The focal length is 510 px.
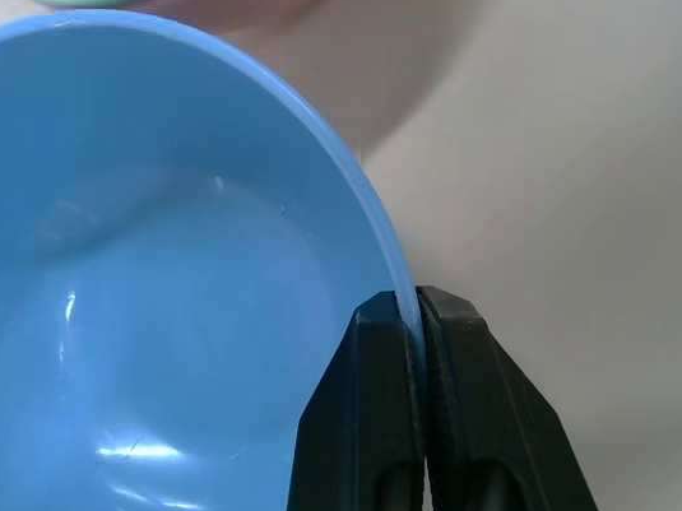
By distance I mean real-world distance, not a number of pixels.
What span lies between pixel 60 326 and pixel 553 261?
13.8 cm

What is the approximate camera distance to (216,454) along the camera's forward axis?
0.138 metres

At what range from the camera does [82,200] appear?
0.135 m

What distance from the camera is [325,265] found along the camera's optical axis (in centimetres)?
12.3

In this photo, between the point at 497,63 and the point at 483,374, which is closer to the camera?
the point at 483,374

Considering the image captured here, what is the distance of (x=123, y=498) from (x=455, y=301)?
0.115 m

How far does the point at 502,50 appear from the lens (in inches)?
5.26

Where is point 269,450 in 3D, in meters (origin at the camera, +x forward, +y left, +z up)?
(0.133, 0.019, -0.052)

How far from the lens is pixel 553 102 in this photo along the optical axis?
0.128m

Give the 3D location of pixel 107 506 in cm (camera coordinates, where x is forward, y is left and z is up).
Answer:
(13.9, 6.4, -7.0)

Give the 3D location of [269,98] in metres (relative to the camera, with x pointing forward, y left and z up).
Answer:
(0.082, 0.012, 0.025)

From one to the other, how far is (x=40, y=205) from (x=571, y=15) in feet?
0.480

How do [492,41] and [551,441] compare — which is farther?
[492,41]

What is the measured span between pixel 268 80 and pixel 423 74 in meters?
0.078

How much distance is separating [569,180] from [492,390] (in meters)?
0.082

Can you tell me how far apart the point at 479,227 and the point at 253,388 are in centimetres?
7.5

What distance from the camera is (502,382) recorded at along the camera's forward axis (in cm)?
6.7

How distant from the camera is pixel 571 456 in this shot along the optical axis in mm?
60

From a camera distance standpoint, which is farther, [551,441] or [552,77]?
[552,77]

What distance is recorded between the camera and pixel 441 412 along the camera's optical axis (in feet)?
0.222

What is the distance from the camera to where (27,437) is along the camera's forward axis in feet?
0.464
